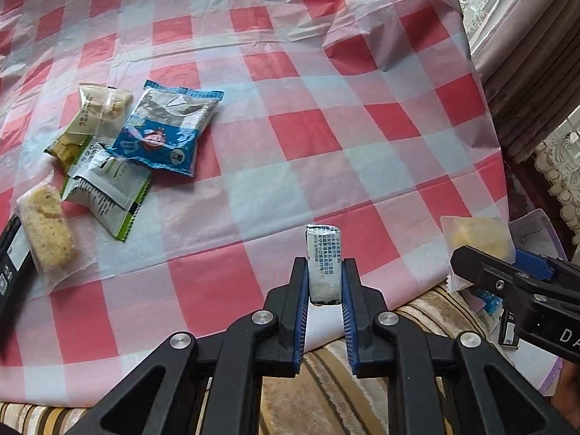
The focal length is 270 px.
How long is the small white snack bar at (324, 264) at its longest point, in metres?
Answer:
~0.034 metres
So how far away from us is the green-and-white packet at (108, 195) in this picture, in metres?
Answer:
~0.151 metres
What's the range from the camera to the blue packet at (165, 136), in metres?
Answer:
~0.182 metres
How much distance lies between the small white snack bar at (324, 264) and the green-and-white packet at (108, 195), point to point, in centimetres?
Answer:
~16.3 centimetres
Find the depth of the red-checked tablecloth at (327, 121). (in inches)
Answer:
~10.4 inches
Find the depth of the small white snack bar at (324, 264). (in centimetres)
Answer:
~11.1 centimetres
